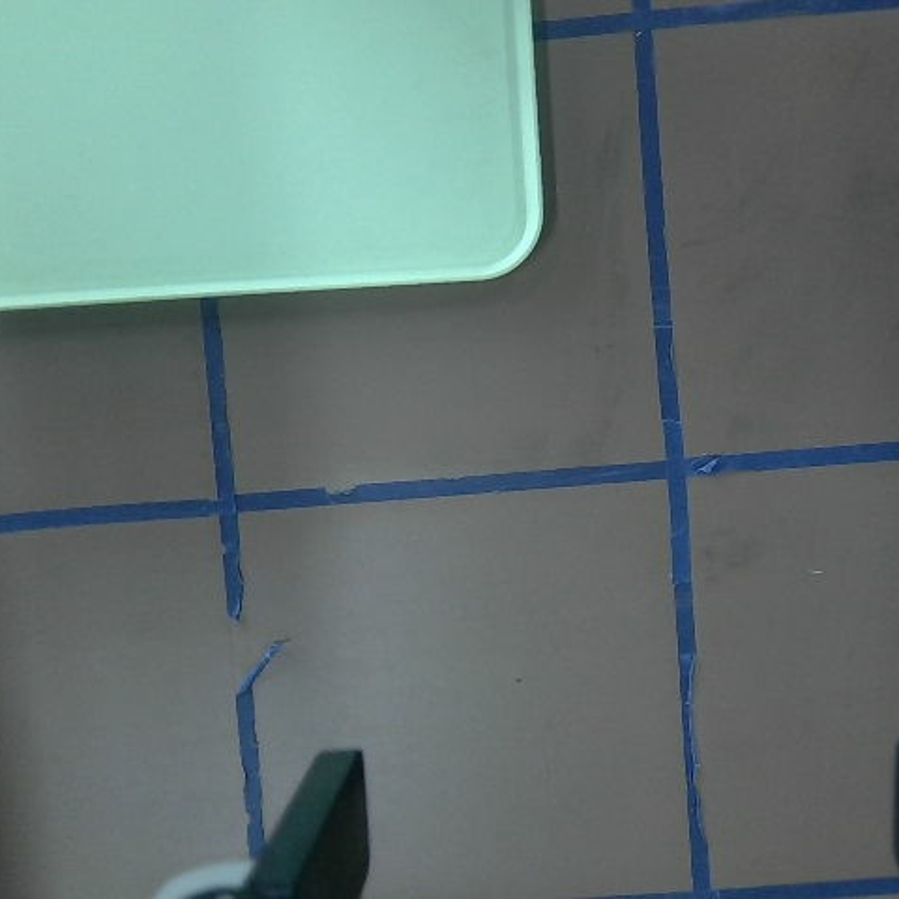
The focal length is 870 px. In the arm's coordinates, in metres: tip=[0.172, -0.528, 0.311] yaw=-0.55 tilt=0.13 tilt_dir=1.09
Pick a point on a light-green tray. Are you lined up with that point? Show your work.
Light-green tray: at (158, 148)
Spot straight below the gripper: (593, 570)
Error right in the image ≈ -0.227 m
Error up in the image ≈ 0.232 m
Image right, in the arm's axes = (cos(yaw), sin(yaw)) = (cos(-0.55), sin(-0.55)) = (0.853, -0.523)
Image up, in the arm's axes = (-sin(yaw), cos(yaw)) = (0.523, 0.853)
Move = error right * image right + error up * image up = -0.227 * (0.853, -0.523) + 0.232 * (0.523, 0.853) = (-0.072, 0.317) m
New position = tip + move = (0.172, -0.528) + (-0.072, 0.317) = (0.100, -0.211) m
Distance to move = sqrt((-0.072)^2 + 0.317^2) = 0.325 m
Lined up (within 0.02 m)? 0.325 >= 0.02, so no
